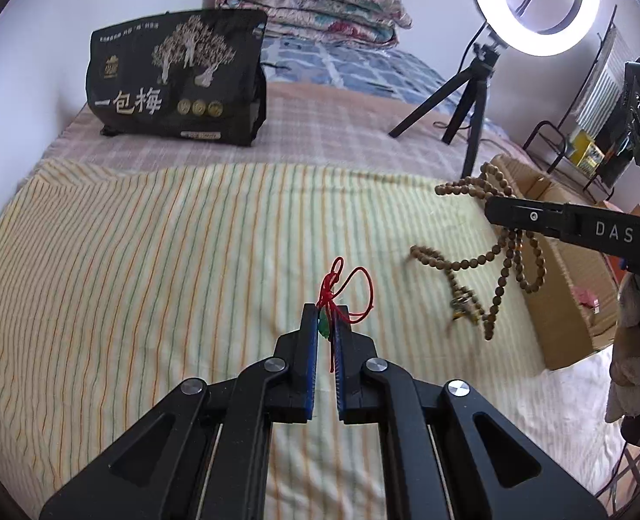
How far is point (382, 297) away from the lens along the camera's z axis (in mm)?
192

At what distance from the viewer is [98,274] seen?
146 mm

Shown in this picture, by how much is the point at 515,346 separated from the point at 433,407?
0.196m

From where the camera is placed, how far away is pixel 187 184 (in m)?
0.209

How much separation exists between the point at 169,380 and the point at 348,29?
1.128 m

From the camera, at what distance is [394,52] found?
0.999 m

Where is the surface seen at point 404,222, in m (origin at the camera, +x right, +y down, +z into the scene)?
(0.079, -0.035, 0.238)

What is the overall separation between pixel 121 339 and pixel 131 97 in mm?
256

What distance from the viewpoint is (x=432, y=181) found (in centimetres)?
28.5

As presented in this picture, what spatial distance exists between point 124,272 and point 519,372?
1.089 feet

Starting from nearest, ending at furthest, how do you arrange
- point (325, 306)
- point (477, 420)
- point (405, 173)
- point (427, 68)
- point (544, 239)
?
point (477, 420) → point (325, 306) → point (544, 239) → point (405, 173) → point (427, 68)

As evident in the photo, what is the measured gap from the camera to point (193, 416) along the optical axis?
54mm

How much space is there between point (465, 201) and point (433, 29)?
4.998 feet

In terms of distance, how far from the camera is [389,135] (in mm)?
342

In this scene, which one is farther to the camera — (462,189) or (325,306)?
(462,189)

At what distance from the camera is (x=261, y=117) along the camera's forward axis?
275 mm

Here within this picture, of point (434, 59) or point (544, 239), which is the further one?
point (434, 59)

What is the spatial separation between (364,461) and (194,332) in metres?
0.132

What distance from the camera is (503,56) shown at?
104.0 cm

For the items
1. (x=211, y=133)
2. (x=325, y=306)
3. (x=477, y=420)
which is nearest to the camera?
(x=477, y=420)

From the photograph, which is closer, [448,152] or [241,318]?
[241,318]

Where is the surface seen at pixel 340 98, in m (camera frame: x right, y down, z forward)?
(0.034, -0.269, 0.385)

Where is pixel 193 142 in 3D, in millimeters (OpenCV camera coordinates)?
(-140, -127, 248)
